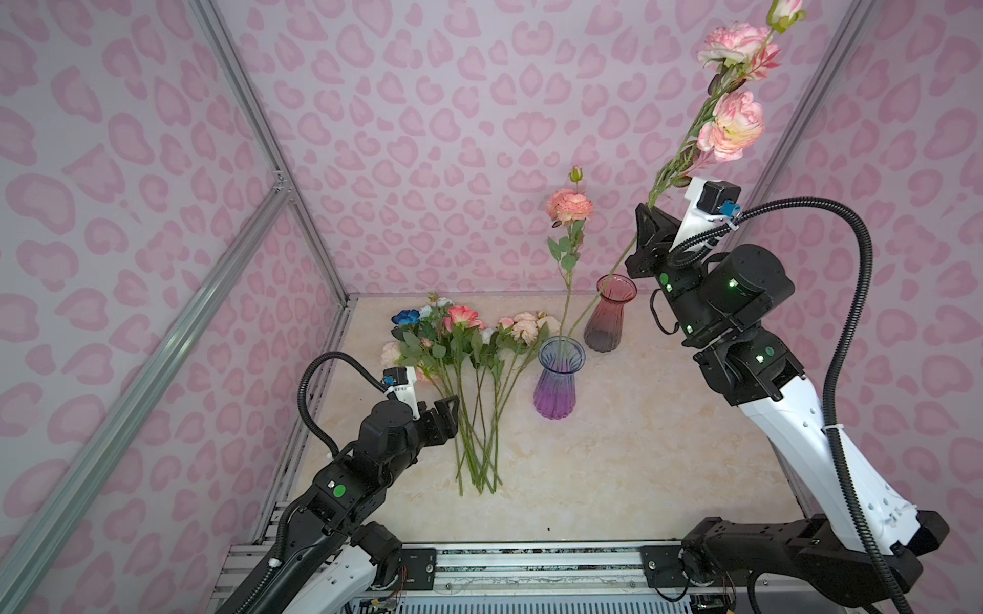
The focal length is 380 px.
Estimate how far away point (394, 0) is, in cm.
72.4
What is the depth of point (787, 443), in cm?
41.9
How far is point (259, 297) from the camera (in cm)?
88.1
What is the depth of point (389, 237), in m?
1.105
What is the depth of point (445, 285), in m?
1.256
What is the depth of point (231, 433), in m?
0.792
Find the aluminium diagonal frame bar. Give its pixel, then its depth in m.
(132, 397), 0.555 m
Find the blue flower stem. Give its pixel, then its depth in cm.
(403, 316), 104.5 cm
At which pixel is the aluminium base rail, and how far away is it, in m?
(485, 571), 0.764 m
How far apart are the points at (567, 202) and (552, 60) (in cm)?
31.1
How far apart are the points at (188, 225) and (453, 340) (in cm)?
60.1
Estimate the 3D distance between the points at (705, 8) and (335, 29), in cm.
71.0
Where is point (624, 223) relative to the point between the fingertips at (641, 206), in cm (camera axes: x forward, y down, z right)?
0.5, 2.3, -2.2
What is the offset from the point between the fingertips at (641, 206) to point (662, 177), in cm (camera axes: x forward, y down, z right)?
-4.5, -2.3, 1.1
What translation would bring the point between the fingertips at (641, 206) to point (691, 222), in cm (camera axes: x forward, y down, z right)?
-9.3, 4.8, 2.6
